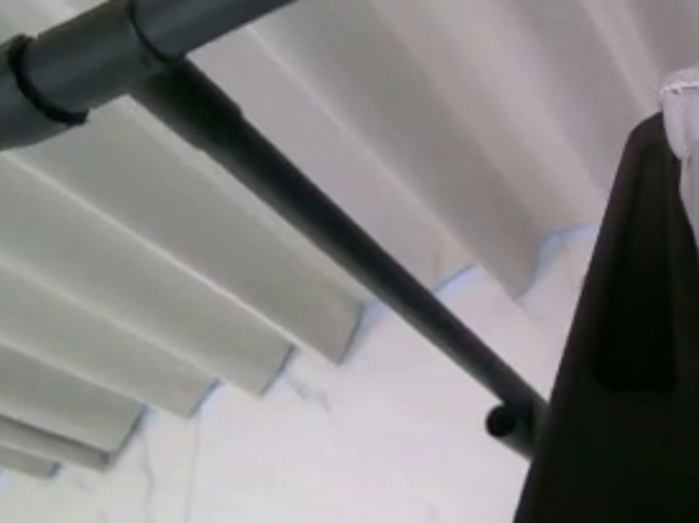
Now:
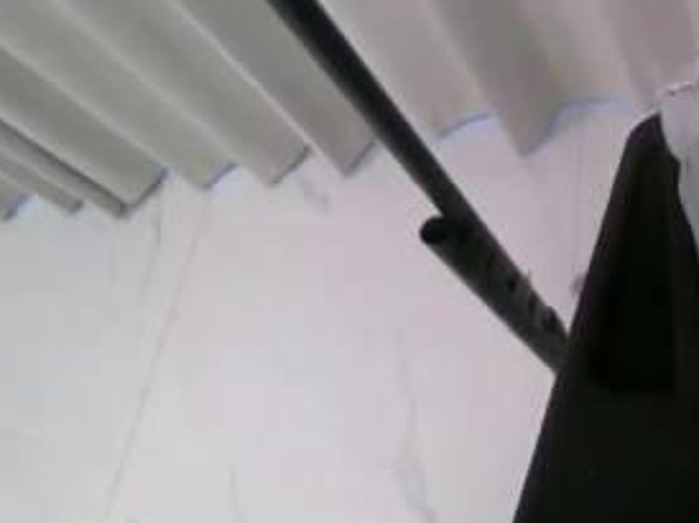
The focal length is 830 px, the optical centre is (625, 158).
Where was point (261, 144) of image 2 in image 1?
[243, 354]
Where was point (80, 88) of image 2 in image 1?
[43, 345]
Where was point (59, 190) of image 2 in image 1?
[33, 457]
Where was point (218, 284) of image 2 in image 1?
[227, 515]
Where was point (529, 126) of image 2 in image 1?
[516, 265]
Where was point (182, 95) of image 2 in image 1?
[154, 326]
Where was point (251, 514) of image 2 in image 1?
out of view
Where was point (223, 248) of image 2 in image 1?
[224, 474]
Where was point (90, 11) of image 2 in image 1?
[45, 264]
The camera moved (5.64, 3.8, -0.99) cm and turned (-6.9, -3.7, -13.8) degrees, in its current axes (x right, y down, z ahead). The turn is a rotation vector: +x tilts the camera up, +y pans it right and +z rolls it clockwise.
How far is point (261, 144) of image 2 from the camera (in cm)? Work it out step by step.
Same point in image 1: (243, 354)
Lens distortion: small
With the camera's turn undone = (243, 354) rotated by (6.9, 3.7, 13.8) degrees = (288, 162)
Disparity in x = 288 - 261 = 27 px
Pixels from centre = 288 - 625 = -337 px
Depth = (focal length * move right - pixels from centre * move ahead) / disparity = (830 * 5.64 - (-337) * (-0.99)) / 27 = (4681.2 - 333.63) / 27 = 4347.57 / 27 = 161.0 cm
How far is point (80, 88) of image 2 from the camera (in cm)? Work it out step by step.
Same point in image 1: (43, 345)
Lens distortion: too large to triangulate
Depth ~ 142.9 cm
